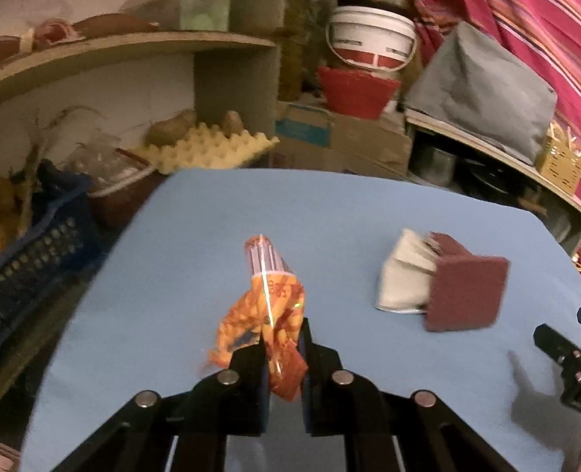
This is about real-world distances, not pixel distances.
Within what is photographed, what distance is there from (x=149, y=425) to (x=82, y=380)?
0.149m

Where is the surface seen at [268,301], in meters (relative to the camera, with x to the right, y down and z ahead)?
(-0.008, 0.024, 0.095)

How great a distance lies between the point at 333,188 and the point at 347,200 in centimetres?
3.0

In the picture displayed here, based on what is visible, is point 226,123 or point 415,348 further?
point 226,123

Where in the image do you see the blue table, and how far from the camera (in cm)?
[348,213], 30.4 cm

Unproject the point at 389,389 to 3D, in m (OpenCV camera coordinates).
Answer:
(0.067, 0.101, 0.149)

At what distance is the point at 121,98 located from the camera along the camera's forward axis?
0.466 m

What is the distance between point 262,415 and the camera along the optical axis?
61mm

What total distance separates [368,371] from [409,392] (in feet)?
0.111

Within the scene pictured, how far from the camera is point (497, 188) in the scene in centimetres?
65.8

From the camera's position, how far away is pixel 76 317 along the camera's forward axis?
16.7cm

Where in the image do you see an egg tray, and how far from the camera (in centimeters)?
(204,148), 57.4 centimeters

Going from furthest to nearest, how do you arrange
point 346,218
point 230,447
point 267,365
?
point 346,218
point 230,447
point 267,365

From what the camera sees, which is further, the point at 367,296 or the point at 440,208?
the point at 440,208

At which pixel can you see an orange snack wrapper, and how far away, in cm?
[269,313], 9.3 cm

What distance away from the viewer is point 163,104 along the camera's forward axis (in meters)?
0.596

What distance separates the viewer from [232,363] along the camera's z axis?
0.262 ft

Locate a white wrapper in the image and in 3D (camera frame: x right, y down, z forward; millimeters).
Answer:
(403, 279), at (95, 35, 210)

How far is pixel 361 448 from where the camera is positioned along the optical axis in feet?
0.143

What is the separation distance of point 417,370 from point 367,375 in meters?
0.040

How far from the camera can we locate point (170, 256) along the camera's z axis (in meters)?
0.234
